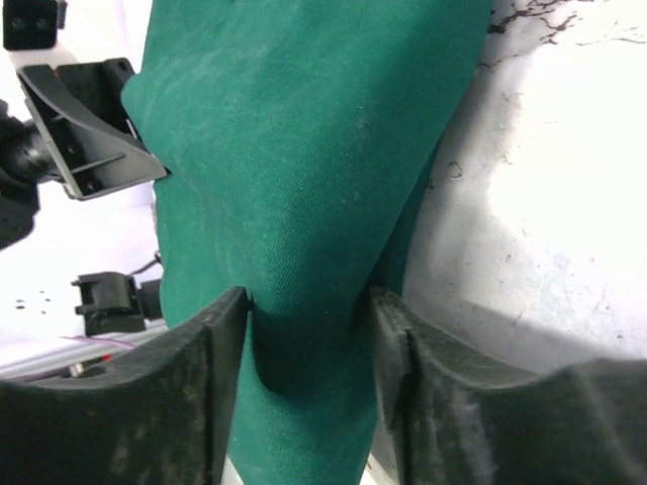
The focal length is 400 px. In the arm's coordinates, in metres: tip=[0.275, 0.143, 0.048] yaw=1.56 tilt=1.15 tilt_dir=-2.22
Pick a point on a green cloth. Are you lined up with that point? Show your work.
Green cloth: pixel (295, 115)
Spot straight below the gripper: (380, 275)
Offset right in the image ≈ 0.017 m, after correcting for the viewing angle (in raw pixels, the point is left of the landing spot)
Offset up in the image ≈ 0.063 m
Image right, in the arm's axes = (cos(yaw), sin(yaw)) = (cos(1.56), sin(1.56)) = (0.011, 1.000)
Image up, in the arm's axes = (-sin(yaw), cos(yaw)) = (-1.000, 0.011)
Move = offset right × image right + offset up × image up = 0.017 × (0.011, 1.000) + 0.063 × (-1.000, 0.011) = (-0.063, 0.018) m
Goal = tip + move = (0.275, 0.143) + (-0.063, 0.018) = (0.212, 0.161) m
Distance to move = √((-0.063)² + 0.018²) = 0.066 m
Lined up (within 0.02 m)? 0.066 ≥ 0.02, so no
